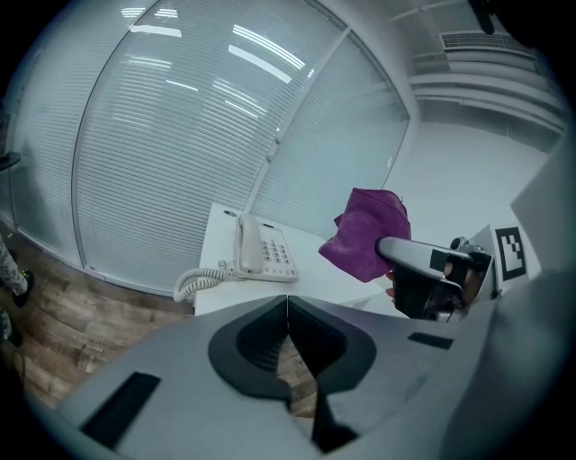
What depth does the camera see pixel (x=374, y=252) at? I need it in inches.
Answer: 5.7 in
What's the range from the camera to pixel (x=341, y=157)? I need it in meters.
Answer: 0.881 m
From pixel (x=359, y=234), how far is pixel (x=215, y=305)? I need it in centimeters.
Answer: 23.8 cm
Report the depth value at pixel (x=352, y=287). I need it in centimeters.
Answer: 48.0 cm
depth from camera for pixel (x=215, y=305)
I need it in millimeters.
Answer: 188 mm
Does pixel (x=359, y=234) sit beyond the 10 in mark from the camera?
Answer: Nope
